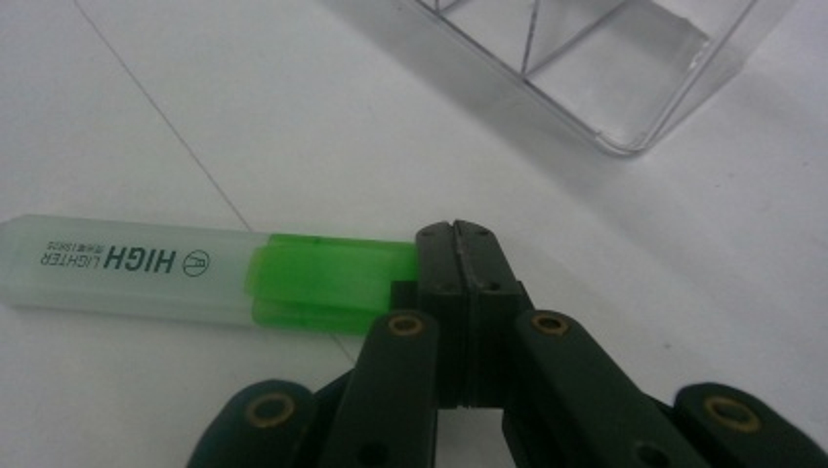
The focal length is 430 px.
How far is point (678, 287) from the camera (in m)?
0.108
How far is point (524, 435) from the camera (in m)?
0.068
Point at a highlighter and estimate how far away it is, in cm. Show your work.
Pixel: (114, 268)
Opposite edges: (203, 320), (210, 231)
Apparent span = √((210 - 203)² + (320 - 231)²) = 89 px
Actual span ≈ 2.3 cm
Distance from the camera = focal length · actual span / apparent span = 430 · 2.3 / 89 = 11.1 cm
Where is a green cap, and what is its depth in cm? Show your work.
Pixel: (321, 277)
Opposite edges: (328, 331), (334, 238)
Apparent span = √((334 - 328)² + (331 - 238)²) = 93 px
Actual span ≈ 2.3 cm
Distance from the camera = focal length · actual span / apparent span = 430 · 2.3 / 93 = 10.6 cm
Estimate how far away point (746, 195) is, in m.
0.117
